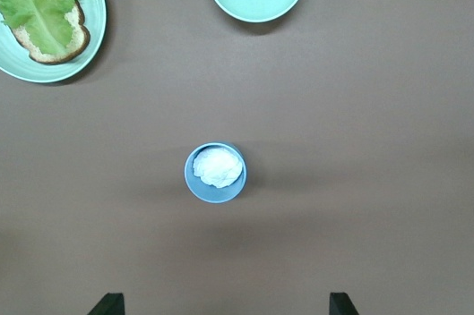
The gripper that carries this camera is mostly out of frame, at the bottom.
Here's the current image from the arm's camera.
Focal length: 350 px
1. What about the greyish blue cup seen at column 216, row 172, within 150 millimetres of the jaw tips? Format: JSON
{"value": false}
